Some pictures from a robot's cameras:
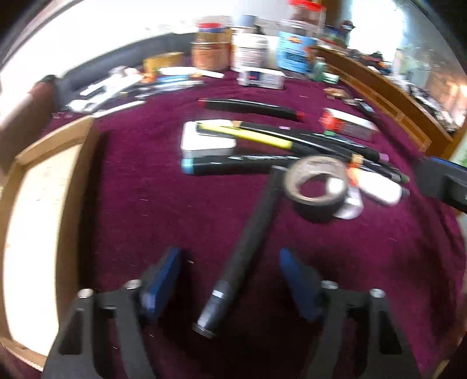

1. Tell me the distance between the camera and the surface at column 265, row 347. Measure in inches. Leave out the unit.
3.5
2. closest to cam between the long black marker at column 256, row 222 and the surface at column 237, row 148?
long black marker at column 256, row 222
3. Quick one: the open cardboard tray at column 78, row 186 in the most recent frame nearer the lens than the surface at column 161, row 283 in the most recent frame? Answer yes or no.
No.
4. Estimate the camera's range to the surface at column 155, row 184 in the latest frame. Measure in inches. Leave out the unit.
6.3
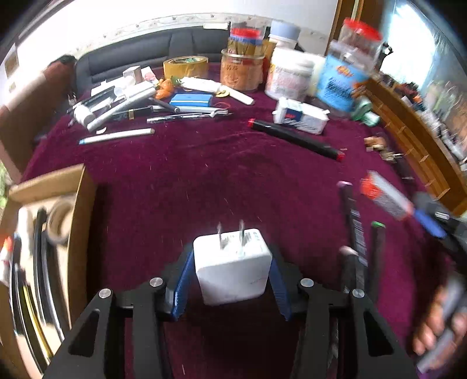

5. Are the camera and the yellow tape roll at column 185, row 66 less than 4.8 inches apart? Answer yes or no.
No.
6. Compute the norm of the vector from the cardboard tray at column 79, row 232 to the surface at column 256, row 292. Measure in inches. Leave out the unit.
6.3
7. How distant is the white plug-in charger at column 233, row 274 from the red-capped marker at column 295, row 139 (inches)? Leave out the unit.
8.2
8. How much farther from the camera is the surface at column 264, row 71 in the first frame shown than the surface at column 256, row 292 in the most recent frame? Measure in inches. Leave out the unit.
6.6
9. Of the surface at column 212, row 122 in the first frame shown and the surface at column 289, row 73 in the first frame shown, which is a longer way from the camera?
surface at column 289, row 73 in the first frame shown
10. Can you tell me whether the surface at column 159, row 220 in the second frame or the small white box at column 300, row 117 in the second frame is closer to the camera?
surface at column 159, row 220 in the second frame
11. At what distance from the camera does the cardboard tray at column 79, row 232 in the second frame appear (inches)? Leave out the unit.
4.7
